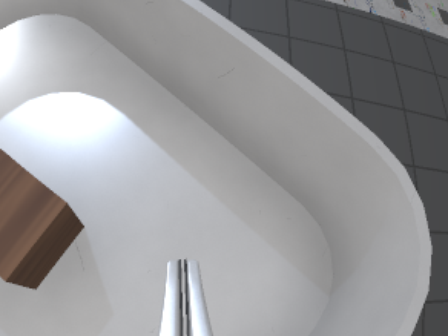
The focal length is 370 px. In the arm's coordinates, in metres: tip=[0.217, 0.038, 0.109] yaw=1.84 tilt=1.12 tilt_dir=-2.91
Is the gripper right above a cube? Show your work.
Cube: pixel (14, 221)
Going straight down, the gripper lands at: (172, 283)
Gap right in the picture ≈ -0.071 m
Gap up in the picture ≈ 0.021 m
Picture right, in the arm's axes = (cos(yaw), sin(yaw)) = (cos(1.84), sin(1.84)) = (-0.266, 0.964)
Picture up, in the arm's axes = (-sin(yaw), cos(yaw)) = (-0.964, -0.266)
Move = gap right · picture right + gap up · picture up = -0.071 · (-0.266, 0.964) + 0.021 · (-0.964, -0.266) = (-0.001, -0.074) m
New position = tip + move = (0.217, 0.038) + (-0.001, -0.074) = (0.216, -0.036) m
Length of the move = √((-0.001)² + (-0.074)²) = 0.074 m
Lined up (within 0.02 m)? 0.074 ≥ 0.02, so no
